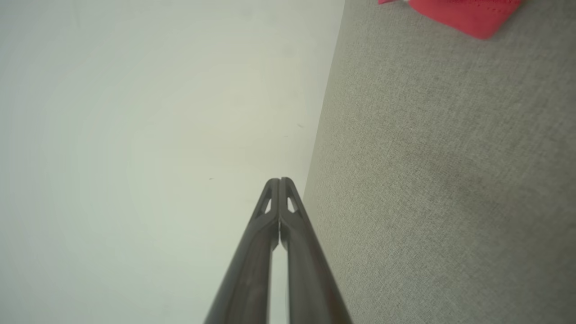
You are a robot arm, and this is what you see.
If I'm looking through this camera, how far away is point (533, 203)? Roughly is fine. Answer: Roughly 101 millimeters from the viewpoint.
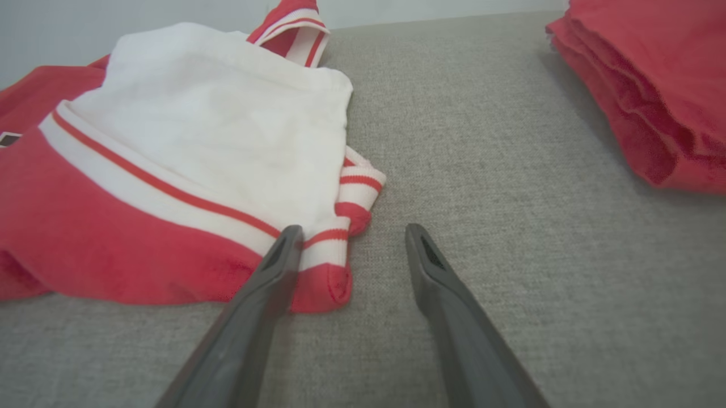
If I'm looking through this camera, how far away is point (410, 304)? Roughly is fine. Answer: Roughly 86 millimeters from the viewpoint.
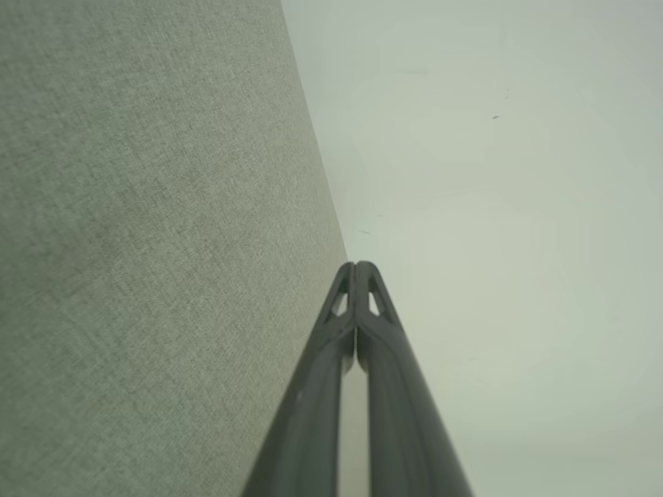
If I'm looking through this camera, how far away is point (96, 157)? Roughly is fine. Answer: Roughly 147 millimeters from the viewpoint.
